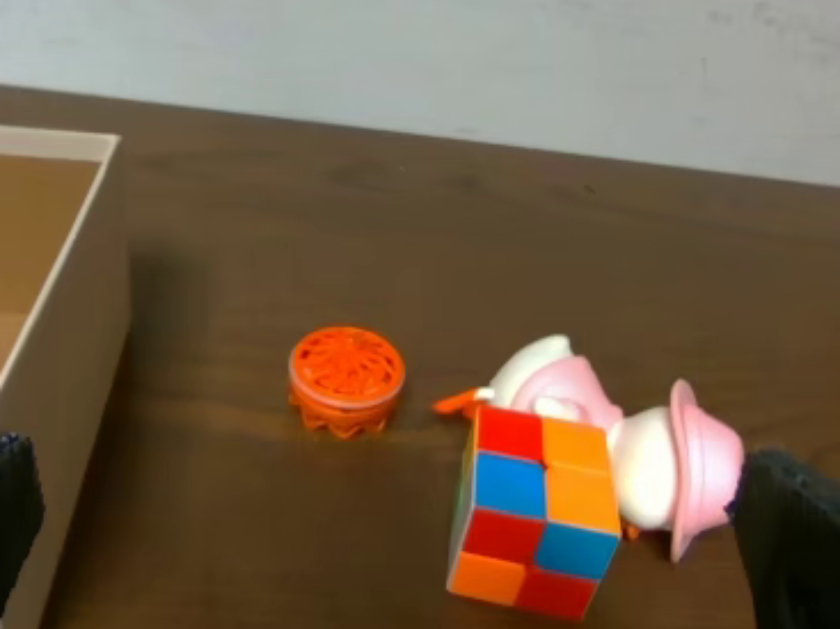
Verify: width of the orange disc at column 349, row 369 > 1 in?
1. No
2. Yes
2
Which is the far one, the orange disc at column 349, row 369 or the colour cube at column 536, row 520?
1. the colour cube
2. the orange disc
2
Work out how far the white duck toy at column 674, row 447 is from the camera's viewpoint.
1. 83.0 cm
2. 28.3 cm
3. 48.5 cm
2
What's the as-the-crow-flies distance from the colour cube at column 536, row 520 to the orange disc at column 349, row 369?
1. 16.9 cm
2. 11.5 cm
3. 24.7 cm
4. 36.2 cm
2
